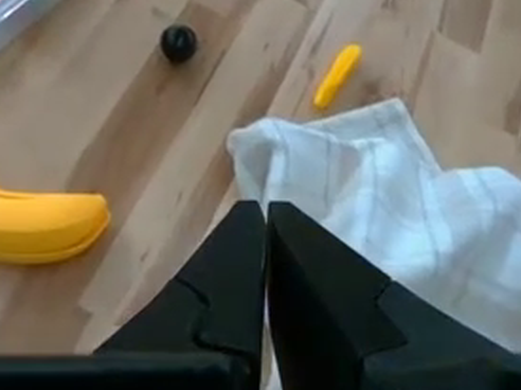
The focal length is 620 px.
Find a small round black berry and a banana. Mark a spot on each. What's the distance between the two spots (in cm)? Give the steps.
Small round black berry: pixel (179, 38), depth ~ 40.8 cm
Banana: pixel (10, 226), depth ~ 30.8 cm
Offset across the image ~ 13.4 cm
Depth offset = 40.8 - 30.8 = 10.0 cm
Distance = sqrt(offset across the image**2 + depth offset**2) = sqrt(13.4**2 + 10.0**2) = 16.7 cm
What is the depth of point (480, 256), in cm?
32.2
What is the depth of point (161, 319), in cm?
6.4
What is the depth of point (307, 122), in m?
0.41
